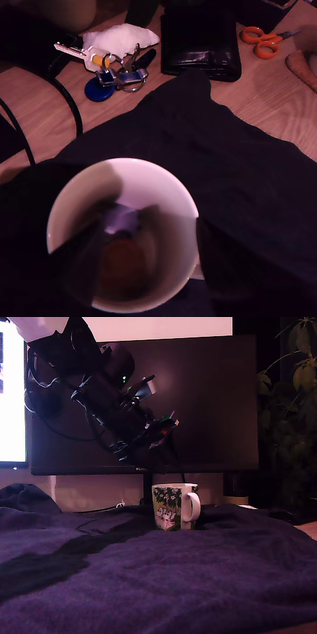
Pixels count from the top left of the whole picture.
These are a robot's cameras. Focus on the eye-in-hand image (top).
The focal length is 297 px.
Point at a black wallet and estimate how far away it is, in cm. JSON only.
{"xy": [198, 39], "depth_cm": 32.7}
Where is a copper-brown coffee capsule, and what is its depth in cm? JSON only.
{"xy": [121, 263], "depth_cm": 21.6}
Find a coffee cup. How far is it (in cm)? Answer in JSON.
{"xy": [148, 182], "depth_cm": 18.3}
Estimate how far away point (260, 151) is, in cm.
26.5
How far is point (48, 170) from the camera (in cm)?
21.8
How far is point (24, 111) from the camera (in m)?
0.279
